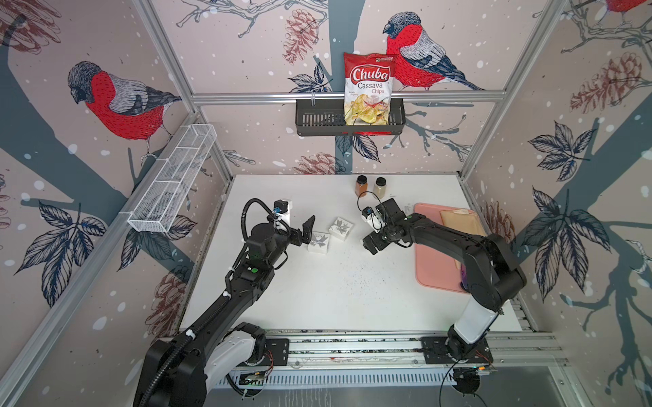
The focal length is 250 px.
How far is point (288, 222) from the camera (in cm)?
68.9
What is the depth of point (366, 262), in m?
0.938
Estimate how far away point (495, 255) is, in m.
0.522
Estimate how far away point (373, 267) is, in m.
0.921
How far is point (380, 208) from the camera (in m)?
0.773
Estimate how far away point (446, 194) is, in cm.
115.9
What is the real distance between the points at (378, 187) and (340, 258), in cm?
34.8
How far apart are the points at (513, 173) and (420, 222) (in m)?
0.524
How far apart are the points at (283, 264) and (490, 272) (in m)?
0.512
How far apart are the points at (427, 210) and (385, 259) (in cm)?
31.5
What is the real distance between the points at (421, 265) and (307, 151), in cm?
70.2
